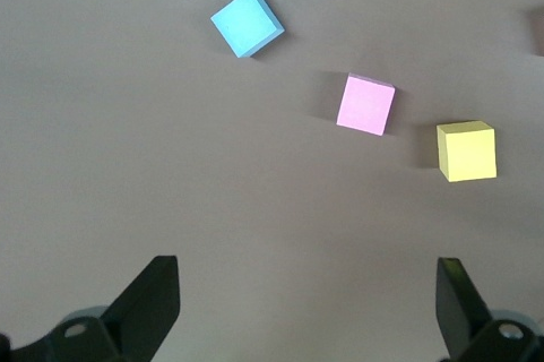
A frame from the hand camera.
- Suppose the pink block seen at column 368, row 97 is moved to where the light blue block seen at column 247, row 22 now sits. Which way does it go in the image, left or right?
- Left
- If the light blue block seen at column 247, row 22 were pushed sideways until it fit snugly against the pink block seen at column 368, row 97, which way would it travel in the photo, right or left?
- Right
